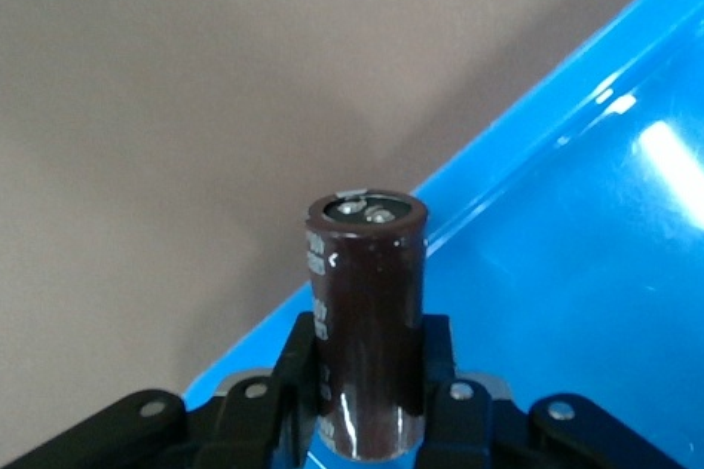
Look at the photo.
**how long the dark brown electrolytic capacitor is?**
~6.7cm.

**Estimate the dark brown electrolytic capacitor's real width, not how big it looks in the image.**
~2.5cm.

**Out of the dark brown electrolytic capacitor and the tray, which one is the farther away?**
The tray.

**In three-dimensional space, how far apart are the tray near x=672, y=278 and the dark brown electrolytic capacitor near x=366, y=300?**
~11.9cm.

